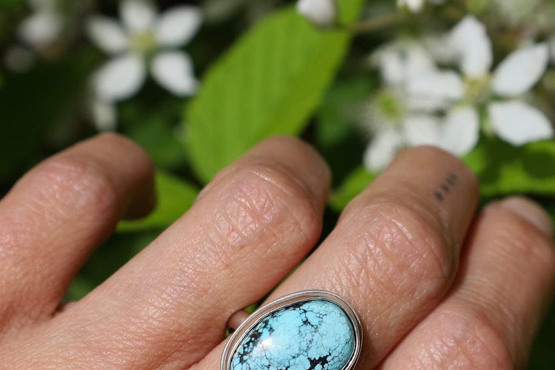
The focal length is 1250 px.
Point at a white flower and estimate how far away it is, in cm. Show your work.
Location: (483, 91)
Opposite edges: (407, 84), (547, 118)
Size in the image = √((547 − 407)² + (118 − 84)²) = 144 px
Physical size ≈ 2.8 cm
Distance = focal length × physical size / size in the image = 1250 × 2.8 / 144 = 24.3 cm
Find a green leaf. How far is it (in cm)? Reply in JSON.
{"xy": [268, 83], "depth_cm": 26.6}
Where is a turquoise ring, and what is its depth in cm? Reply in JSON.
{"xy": [291, 361], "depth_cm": 19.1}
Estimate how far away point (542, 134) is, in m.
0.230
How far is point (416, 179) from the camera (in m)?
0.217
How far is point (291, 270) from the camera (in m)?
0.210
